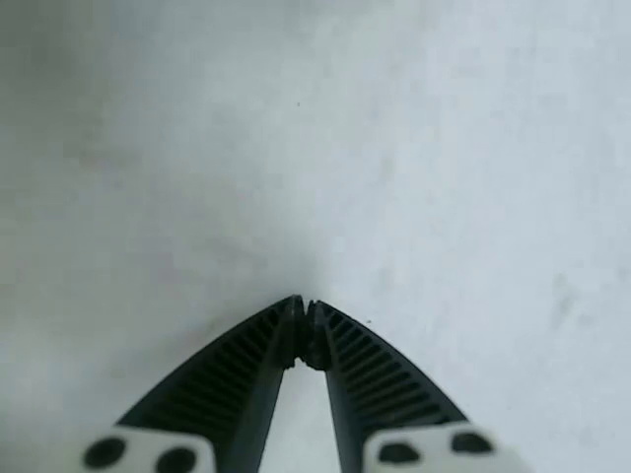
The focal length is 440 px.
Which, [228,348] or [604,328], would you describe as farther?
[604,328]

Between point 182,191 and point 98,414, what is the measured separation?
0.218ft

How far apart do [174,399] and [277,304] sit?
0.128 ft

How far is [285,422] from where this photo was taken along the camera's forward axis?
5.38 inches

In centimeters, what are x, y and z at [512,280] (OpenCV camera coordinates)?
(5.9, 1.4, 14.1)

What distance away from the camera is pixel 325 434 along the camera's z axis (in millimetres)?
140

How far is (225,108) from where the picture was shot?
118 mm

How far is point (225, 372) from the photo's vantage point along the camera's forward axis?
96mm

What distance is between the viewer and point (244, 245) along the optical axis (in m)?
0.125

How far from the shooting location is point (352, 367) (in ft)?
0.324

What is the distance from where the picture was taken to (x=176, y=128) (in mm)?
117

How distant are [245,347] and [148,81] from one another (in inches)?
2.81

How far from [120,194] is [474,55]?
10.4cm

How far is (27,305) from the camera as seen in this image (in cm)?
11.5

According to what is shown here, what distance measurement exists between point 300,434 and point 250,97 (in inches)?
4.00

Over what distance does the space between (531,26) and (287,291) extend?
0.106 meters

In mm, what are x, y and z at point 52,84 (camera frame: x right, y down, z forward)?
(-67, -38, 110)

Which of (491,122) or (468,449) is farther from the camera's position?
(491,122)

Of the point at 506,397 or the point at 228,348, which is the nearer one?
the point at 228,348

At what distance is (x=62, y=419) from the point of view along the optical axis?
4.79 inches

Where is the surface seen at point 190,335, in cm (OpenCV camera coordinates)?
(-3.8, 2.8, 12.5)
